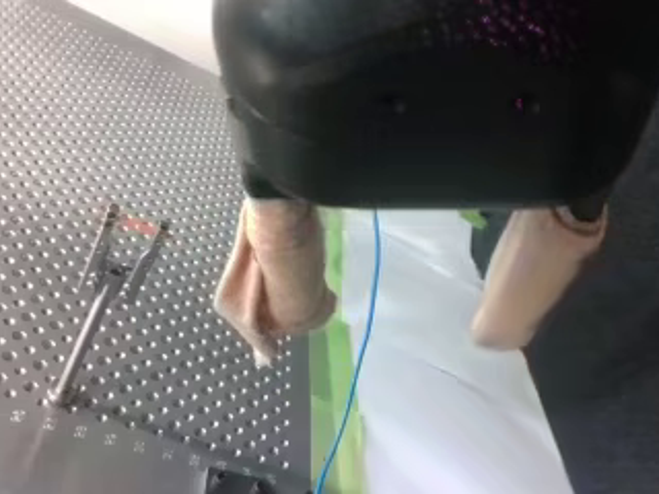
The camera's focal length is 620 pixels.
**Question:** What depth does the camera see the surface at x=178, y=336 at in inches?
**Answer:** It's 21.6 in away.

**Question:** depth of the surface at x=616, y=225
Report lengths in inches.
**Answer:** About 31.7 in.

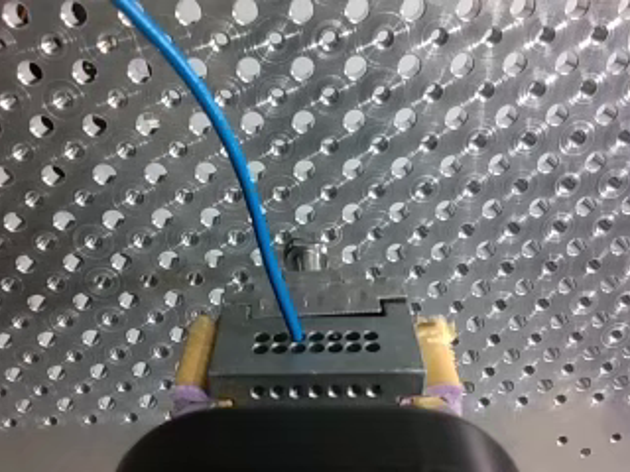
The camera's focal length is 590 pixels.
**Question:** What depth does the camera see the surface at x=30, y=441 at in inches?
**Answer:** It's 12.0 in away.

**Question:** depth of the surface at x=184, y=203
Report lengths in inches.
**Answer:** About 10.1 in.

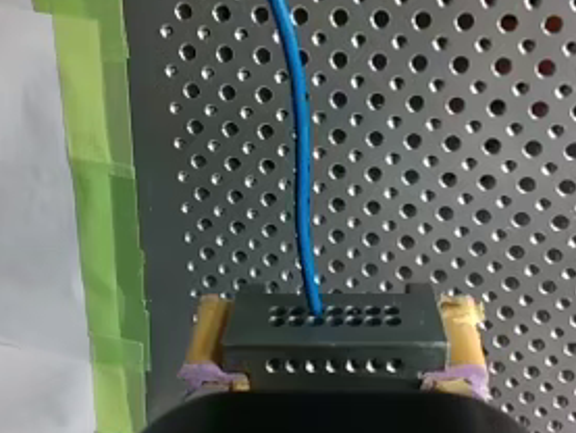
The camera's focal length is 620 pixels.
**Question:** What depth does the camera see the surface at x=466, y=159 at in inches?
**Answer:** It's 12.9 in away.

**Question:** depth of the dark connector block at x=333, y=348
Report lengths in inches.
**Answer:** About 4.2 in.

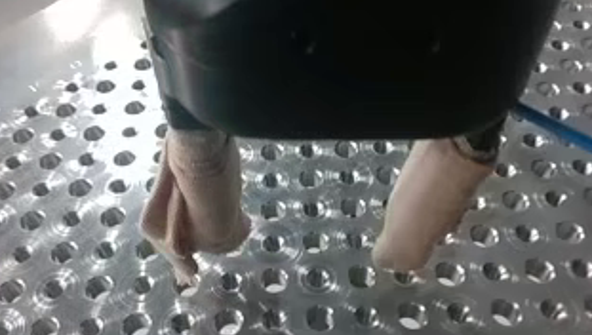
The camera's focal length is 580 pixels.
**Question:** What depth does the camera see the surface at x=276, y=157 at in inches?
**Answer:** It's 8.7 in away.

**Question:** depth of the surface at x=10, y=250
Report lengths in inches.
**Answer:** About 7.6 in.

